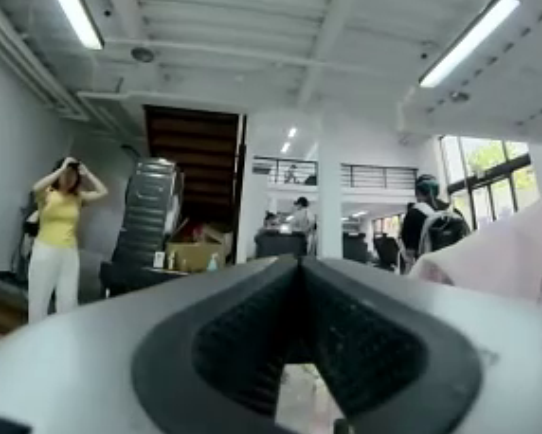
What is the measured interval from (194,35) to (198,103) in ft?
3.125

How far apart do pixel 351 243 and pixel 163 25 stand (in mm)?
3065

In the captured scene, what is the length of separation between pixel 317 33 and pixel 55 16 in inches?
99.88

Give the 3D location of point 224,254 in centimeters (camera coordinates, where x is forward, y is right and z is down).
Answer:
(307.8, -47.6, 39.9)

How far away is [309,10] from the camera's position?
1.851 meters

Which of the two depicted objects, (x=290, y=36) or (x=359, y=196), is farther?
(x=359, y=196)

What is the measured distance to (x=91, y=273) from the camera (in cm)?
276.0

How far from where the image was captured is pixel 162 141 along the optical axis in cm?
391.6

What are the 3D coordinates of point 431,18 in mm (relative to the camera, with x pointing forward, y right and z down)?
(1759, 1372, -1582)

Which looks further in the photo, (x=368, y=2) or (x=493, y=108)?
(x=493, y=108)

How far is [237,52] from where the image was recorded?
2142mm

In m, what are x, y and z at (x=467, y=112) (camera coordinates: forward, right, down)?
(3.399, 2.866, -1.329)

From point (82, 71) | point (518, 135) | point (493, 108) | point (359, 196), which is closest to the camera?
point (82, 71)

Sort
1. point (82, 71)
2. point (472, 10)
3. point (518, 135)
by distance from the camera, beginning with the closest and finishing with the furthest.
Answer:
1. point (472, 10)
2. point (82, 71)
3. point (518, 135)

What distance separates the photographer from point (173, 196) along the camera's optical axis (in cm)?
331.0

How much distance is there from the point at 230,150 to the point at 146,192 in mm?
1380

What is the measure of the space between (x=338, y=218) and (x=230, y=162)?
187.6 centimetres

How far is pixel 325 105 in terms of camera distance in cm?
330.1

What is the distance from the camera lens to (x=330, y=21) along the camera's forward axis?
178.1 centimetres

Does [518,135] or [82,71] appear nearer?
[82,71]

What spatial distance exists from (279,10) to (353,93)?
5.365ft

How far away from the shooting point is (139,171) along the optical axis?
323.1cm

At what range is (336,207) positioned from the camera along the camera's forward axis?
3.161m
